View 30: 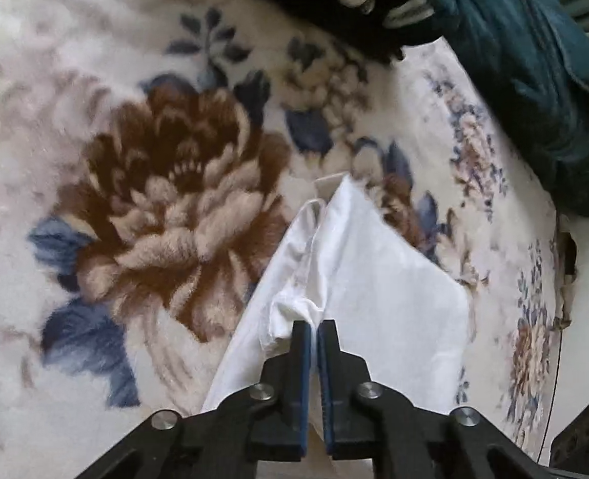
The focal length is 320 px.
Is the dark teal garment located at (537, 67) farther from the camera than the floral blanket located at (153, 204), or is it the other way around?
dark teal garment

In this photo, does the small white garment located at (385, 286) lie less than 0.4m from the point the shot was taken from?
Yes.

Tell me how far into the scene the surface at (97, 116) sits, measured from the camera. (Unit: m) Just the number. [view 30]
0.145

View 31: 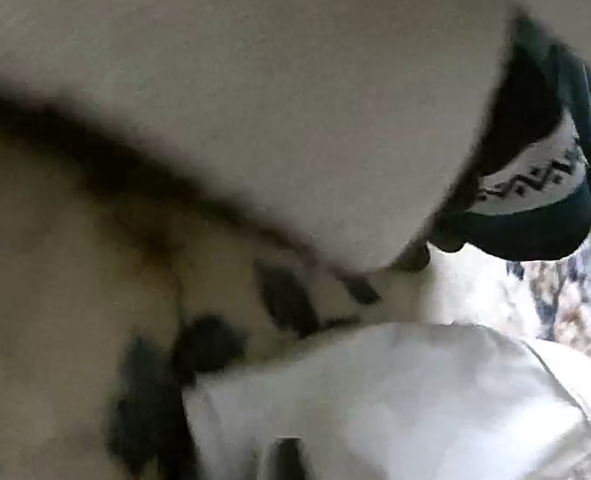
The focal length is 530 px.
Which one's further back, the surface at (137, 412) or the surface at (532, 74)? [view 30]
surface at (532, 74)

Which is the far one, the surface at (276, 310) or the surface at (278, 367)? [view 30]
surface at (276, 310)

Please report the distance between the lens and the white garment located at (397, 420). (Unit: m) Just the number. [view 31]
0.162

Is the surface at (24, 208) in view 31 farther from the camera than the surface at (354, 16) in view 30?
No.

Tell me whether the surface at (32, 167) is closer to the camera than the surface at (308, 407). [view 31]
Yes.

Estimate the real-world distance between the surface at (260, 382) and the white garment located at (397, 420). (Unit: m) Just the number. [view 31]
0.051

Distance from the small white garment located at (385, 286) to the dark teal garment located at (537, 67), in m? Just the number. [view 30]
0.523

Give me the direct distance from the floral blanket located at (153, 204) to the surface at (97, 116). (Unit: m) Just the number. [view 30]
0.065

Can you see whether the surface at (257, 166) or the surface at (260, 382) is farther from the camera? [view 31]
surface at (260, 382)

